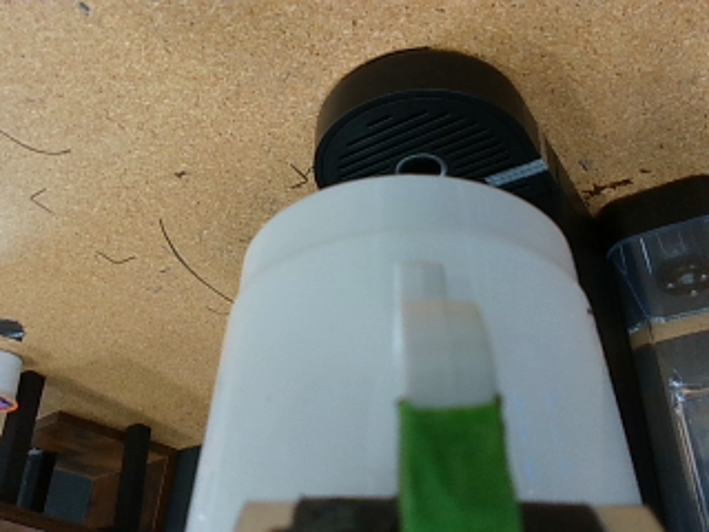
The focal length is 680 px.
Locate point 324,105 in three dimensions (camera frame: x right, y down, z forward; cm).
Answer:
(-2.2, -8.5, 36.1)

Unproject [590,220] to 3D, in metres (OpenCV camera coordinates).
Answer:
(0.140, -0.028, 0.426)

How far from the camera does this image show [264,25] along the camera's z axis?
328mm

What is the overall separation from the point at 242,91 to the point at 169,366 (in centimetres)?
37.6

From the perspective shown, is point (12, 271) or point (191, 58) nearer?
point (191, 58)

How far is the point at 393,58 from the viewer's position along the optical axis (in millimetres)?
336

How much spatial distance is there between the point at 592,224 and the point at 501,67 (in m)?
0.133

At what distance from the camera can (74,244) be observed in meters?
0.489

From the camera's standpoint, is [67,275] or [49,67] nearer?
[49,67]

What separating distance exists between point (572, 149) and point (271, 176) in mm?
181

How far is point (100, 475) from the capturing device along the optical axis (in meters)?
0.939

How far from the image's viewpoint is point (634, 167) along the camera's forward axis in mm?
406

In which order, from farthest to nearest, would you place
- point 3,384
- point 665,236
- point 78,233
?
1. point 3,384
2. point 78,233
3. point 665,236

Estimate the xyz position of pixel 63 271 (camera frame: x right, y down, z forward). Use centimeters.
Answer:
(-23.1, 0.5, 52.1)

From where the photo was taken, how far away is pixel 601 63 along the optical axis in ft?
1.123

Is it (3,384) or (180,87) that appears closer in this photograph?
(180,87)

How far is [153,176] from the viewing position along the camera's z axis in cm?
42.3

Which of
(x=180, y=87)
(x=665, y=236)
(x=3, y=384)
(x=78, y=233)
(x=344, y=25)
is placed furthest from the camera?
(x=3, y=384)

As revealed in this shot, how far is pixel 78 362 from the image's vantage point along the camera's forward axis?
656 mm

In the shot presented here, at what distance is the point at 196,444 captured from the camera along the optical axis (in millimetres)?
854

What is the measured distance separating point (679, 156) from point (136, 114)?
0.311 metres

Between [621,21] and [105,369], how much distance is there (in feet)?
1.828

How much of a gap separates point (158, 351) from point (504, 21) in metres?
0.449
